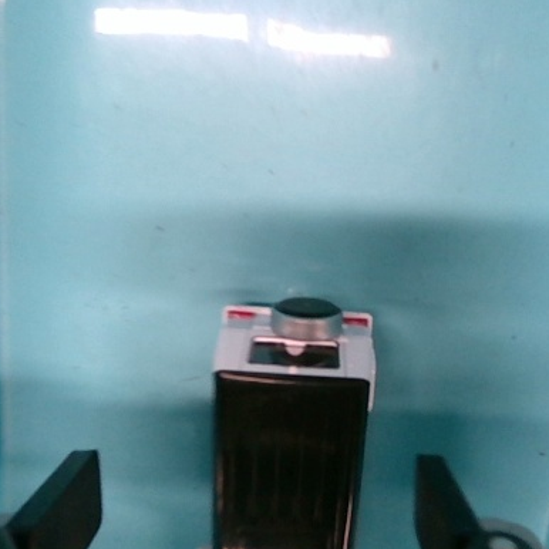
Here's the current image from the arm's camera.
Q1. How far is the turquoise bin @ (309, 140) from where the fingertips are?
A1. 4.2 in.

Q2. Tell me how far the end effector's fingertips are from the white jeep toy @ (290, 474).
A2. 0.4 in.

